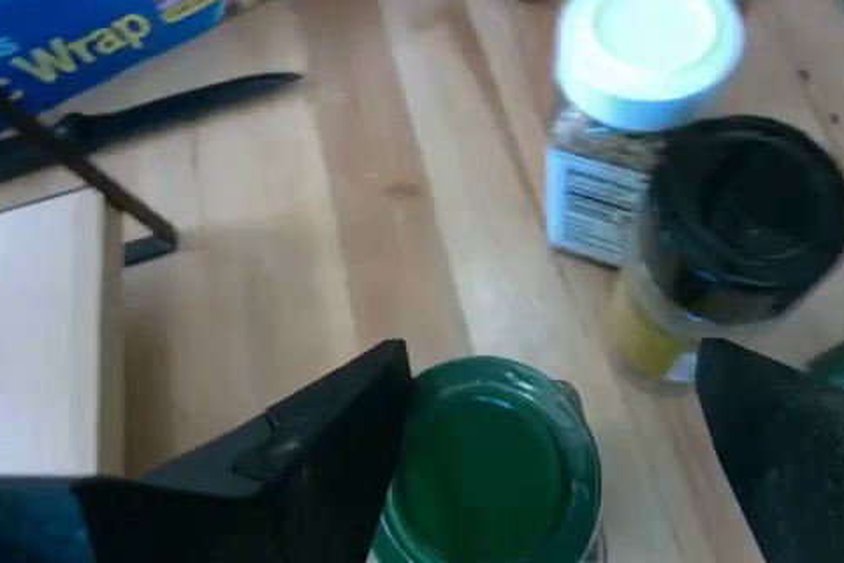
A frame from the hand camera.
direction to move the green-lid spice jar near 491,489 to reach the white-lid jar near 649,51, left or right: right
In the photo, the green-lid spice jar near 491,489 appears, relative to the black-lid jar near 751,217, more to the left.
